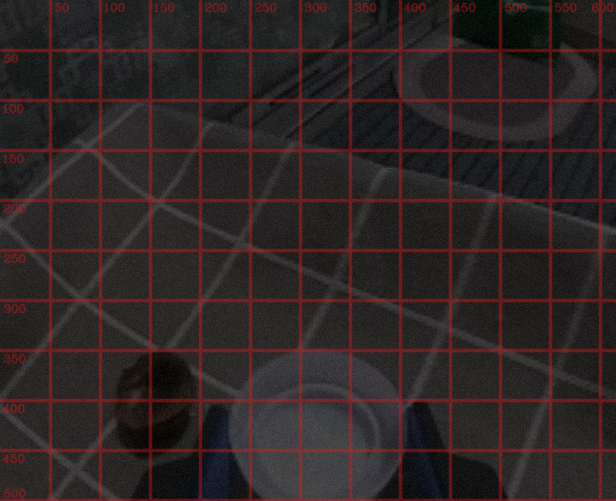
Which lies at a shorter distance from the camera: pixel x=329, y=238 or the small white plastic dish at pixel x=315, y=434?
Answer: Going with the small white plastic dish at pixel x=315, y=434.
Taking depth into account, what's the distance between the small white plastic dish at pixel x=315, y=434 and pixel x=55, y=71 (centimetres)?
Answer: Roughly 52.6 cm in a straight line.
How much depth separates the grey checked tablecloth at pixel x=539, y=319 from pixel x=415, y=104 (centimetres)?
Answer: 87.7 cm.
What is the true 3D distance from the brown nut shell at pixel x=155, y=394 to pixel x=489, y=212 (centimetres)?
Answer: roughly 9.8 cm
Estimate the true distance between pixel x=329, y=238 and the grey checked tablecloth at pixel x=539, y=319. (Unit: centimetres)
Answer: Roughly 6.2 cm.
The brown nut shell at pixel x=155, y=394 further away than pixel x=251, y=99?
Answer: No
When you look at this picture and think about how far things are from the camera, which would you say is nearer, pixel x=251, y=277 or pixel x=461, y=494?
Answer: It's pixel x=461, y=494.
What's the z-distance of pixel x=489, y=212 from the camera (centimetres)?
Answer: 13.9 cm.
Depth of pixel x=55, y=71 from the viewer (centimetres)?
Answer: Approximately 50.6 cm.
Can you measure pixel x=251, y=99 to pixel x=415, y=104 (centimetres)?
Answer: approx 36.4 cm
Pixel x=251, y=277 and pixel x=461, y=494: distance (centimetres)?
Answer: Best guess: 8.9 cm.
